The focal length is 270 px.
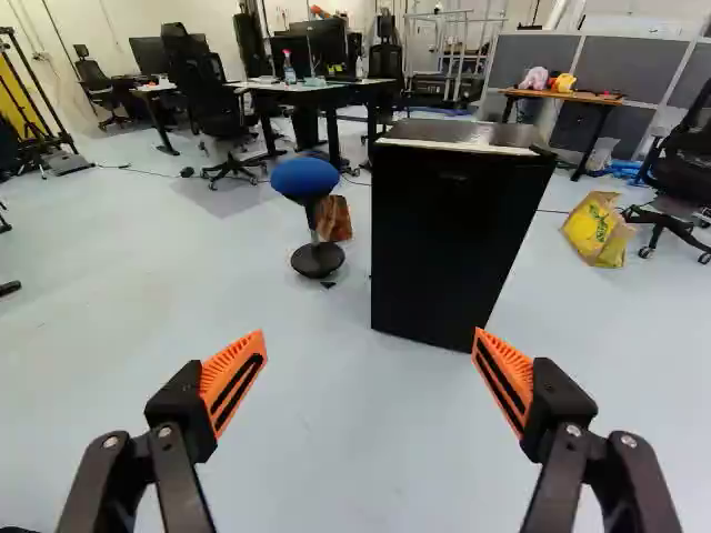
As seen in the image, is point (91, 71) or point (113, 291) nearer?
point (113, 291)

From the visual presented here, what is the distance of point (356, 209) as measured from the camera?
7.041 feet

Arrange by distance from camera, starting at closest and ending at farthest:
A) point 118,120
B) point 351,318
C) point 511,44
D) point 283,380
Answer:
point 283,380, point 351,318, point 511,44, point 118,120

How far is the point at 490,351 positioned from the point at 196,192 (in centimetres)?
296.2

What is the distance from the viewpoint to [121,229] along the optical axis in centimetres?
195.5

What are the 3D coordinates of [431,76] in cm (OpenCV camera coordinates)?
(122.1, -384.0, 496.3)

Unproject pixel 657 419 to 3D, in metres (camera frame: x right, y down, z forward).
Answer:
(1.011, 0.491, 0.883)

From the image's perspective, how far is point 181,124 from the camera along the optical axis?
484.0 centimetres

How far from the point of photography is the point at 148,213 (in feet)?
7.044

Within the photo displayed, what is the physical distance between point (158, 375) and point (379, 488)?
0.936 meters

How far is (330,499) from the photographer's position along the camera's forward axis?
740 millimetres

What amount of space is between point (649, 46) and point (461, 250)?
3.109 meters

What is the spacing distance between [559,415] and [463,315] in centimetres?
92.5

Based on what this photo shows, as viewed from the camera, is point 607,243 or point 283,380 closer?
point 283,380

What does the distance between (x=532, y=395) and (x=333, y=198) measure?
158.8 centimetres

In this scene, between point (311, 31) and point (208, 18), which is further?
point (208, 18)

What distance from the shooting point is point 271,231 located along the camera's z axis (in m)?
1.884

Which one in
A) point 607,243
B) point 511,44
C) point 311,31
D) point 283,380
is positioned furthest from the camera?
point 511,44

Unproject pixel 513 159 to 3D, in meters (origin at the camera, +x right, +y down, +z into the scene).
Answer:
(0.355, -0.288, 0.636)

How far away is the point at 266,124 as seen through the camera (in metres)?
2.941

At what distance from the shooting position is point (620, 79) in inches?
91.58

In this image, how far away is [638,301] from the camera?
4.318 feet

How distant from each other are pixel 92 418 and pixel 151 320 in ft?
1.527
